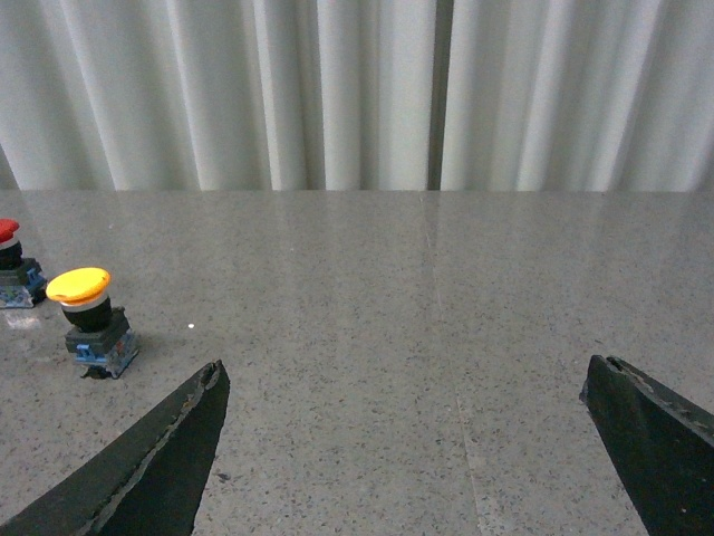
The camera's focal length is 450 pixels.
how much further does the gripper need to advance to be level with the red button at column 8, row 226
Looking down the gripper's axis, the fingertips are behind the red button at column 8, row 226 by 10.7in.

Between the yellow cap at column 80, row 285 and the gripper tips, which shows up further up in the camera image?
The yellow cap at column 80, row 285 is further up in the camera image.

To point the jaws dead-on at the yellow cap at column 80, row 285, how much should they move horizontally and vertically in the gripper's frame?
To center the yellow cap at column 80, row 285 on the tool axis, the gripper moves 7.4in left and 3.2in down.

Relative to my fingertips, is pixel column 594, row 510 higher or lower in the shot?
Pixel column 594, row 510 is lower in the shot.

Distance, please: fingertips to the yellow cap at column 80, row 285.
Measured from the fingertips, the yellow cap at column 80, row 285 is 10.4in away.

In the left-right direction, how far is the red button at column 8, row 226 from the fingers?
To line the gripper up with the red button at column 8, row 226, it needs to move 12.2in left.

